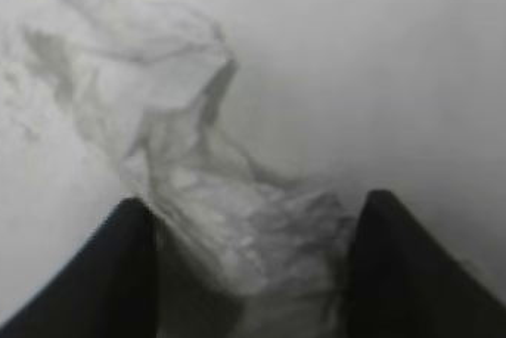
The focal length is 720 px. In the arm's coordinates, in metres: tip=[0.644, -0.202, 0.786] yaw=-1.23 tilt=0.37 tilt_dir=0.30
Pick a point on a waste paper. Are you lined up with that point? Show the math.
Waste paper: pixel (232, 222)
Spot straight below the gripper: (257, 257)
Error right in the image ≈ -0.004 m
Error up in the image ≈ 0.007 m
Image right, in the arm's axes = (cos(yaw), sin(yaw)) = (cos(-1.23), sin(-1.23)) = (0.334, -0.942)
Image up, in the arm's axes = (-sin(yaw), cos(yaw)) = (0.942, 0.334)
Move = error right × image right + error up × image up = -0.004 × (0.334, -0.942) + 0.007 × (0.942, 0.334) = (0.005, 0.006) m
Goal = tip + move = (0.644, -0.202) + (0.005, 0.006) = (0.649, -0.196) m
Length of the move = √(0.005² + 0.006²) = 0.008 m
Lined up (within 0.02 m)? 0.008 < 0.02, so yes
